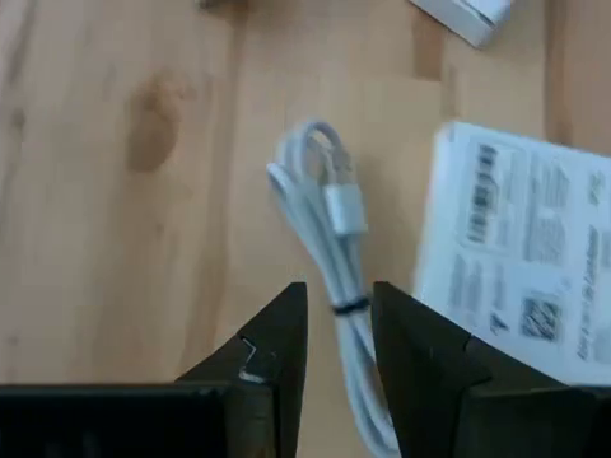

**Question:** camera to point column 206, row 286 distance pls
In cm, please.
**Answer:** 14.8 centimeters

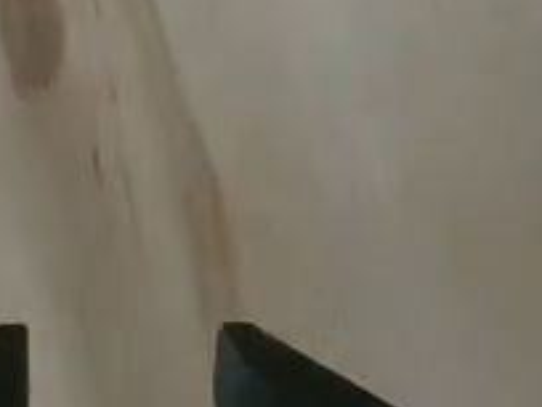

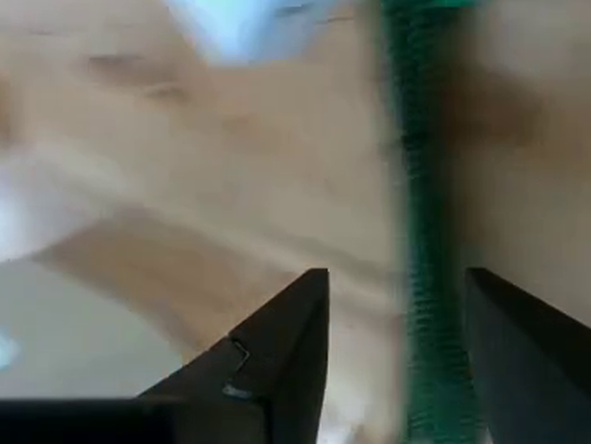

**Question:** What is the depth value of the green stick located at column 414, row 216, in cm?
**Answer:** 13.3 centimeters

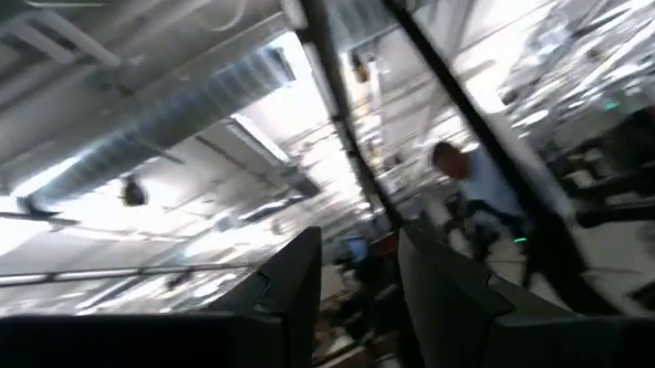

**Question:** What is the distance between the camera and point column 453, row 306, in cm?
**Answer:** 7.0 centimeters

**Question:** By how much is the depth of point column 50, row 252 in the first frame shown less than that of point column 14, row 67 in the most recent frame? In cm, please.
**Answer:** 191.6 centimeters

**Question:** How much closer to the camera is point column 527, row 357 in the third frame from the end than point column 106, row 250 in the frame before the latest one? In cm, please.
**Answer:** 8.4 centimeters

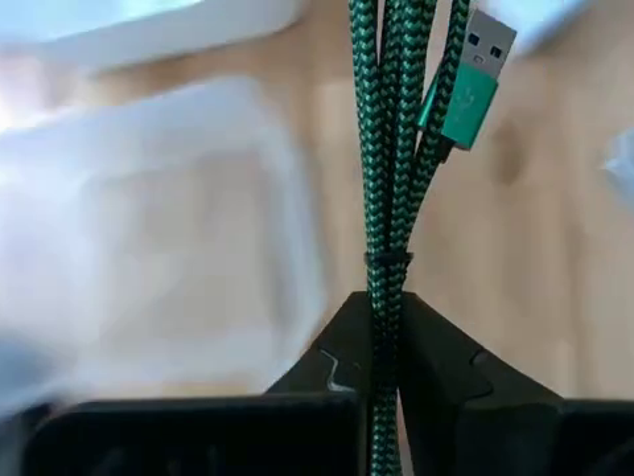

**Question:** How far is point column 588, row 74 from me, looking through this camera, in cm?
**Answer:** 22.6 centimeters

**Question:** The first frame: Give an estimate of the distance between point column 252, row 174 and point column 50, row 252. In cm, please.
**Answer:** 7.7 centimeters

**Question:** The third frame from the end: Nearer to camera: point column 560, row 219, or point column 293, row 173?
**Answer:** Point column 560, row 219

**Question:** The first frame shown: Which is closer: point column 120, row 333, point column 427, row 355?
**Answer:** Point column 427, row 355

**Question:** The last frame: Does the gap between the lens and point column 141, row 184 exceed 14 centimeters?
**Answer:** Yes

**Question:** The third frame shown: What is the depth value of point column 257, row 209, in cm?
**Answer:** 17.8 centimeters

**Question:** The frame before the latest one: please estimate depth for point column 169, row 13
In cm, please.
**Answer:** 217.1 centimeters

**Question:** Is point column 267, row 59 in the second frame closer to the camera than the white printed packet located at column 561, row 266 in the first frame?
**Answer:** No

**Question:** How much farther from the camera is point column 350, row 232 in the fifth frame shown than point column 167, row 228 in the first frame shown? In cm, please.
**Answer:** 11.2 centimeters

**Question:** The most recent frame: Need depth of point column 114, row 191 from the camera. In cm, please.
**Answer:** 30.7 centimeters

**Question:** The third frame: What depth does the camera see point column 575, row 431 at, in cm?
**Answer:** 6.2 centimeters

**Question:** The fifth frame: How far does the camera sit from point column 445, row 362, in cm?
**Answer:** 6.8 centimeters

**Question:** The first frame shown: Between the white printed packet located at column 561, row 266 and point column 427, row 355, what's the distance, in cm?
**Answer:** 10.3 centimeters

